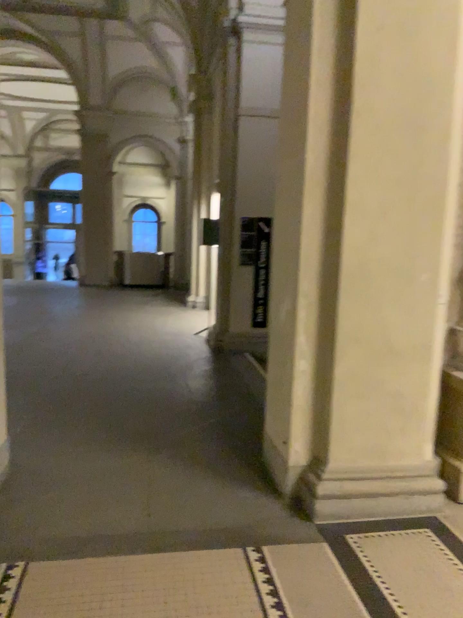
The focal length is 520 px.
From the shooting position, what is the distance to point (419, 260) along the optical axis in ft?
9.39

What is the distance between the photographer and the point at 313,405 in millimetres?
3066

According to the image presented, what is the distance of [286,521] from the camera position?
111 inches

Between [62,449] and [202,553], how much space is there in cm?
156

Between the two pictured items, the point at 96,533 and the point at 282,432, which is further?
the point at 282,432

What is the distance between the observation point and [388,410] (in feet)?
9.69

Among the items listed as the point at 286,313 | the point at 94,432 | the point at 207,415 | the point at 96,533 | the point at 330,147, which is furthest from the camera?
the point at 207,415

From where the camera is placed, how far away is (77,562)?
7.87 feet

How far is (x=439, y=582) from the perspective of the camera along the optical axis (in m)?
2.38

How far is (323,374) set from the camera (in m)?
3.03

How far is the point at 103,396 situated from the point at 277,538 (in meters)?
2.62

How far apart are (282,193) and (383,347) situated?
1104mm

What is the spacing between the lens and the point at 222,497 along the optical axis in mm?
3072

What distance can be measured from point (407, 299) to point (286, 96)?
1390 millimetres

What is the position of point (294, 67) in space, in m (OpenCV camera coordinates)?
(0.37, -1.37, 3.01)

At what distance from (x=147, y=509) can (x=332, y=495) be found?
105cm

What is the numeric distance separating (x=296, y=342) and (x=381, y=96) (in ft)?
4.64

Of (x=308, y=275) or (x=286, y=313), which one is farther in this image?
(x=286, y=313)

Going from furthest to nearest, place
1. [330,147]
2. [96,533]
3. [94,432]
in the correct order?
[94,432] > [330,147] > [96,533]

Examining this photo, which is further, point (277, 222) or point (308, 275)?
point (277, 222)

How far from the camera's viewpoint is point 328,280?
9.64 ft

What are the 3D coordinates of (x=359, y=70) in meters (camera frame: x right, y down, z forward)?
(0.67, -1.20, 2.66)

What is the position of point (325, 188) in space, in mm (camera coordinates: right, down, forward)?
(529, -634, 2869)
